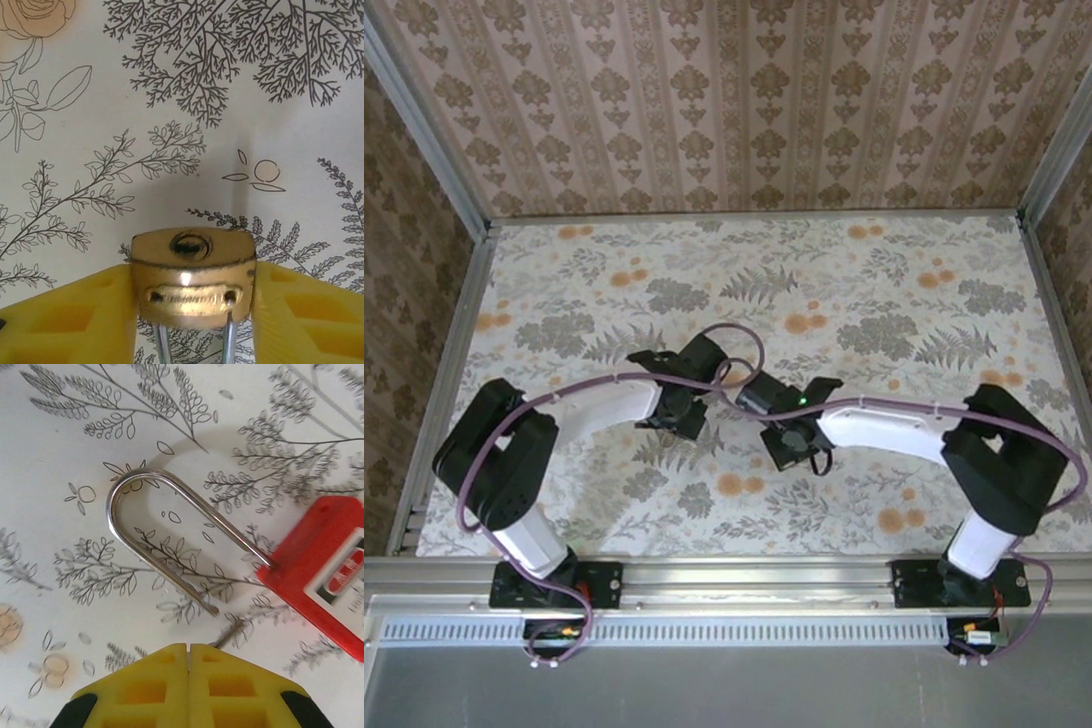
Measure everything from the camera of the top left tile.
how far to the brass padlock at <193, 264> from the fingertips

Close to 0.020 m.

